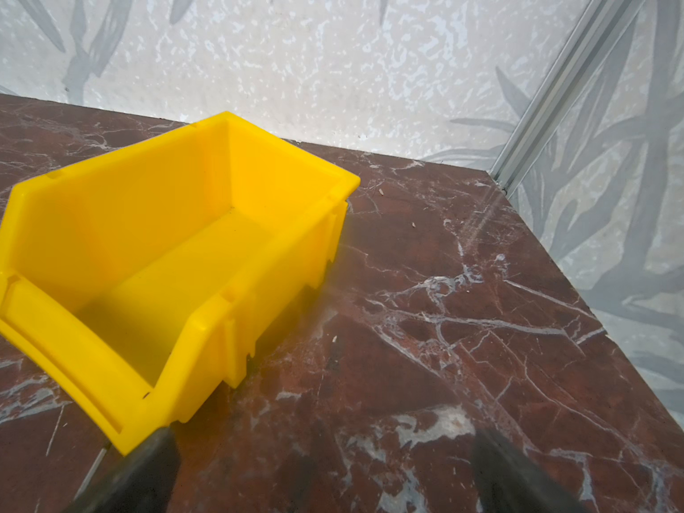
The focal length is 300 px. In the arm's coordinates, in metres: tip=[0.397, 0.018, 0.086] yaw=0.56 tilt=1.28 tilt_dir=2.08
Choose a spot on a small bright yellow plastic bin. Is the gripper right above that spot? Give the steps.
Small bright yellow plastic bin: pixel (160, 246)
Spot straight below the gripper: (301, 501)
Gap right in the image ≈ -0.116 m
Gap up in the image ≈ 0.140 m
Image right, in the arm's axes = (cos(yaw), sin(yaw)) = (cos(0.56), sin(0.56)) = (0.847, 0.531)
Image up, in the arm's axes = (-sin(yaw), cos(yaw)) = (-0.531, 0.847)
Move = gap right × image right + gap up × image up = -0.116 × (0.847, 0.531) + 0.140 × (-0.531, 0.847) = (-0.173, 0.057) m
Goal = tip + move = (0.397, 0.018) + (-0.173, 0.057) = (0.224, 0.075) m
Length of the move = √((-0.173)² + 0.057²) = 0.182 m
Lined up (within 0.02 m)? 0.182 ≥ 0.02, so no
